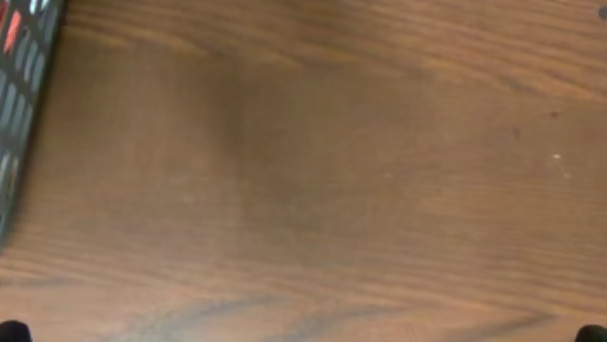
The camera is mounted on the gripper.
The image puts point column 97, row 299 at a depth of 40.2 centimetres.
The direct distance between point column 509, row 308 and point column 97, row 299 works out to 31.1 centimetres.
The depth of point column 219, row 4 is 45.2 centimetres.
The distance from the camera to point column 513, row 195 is 45.3 centimetres.
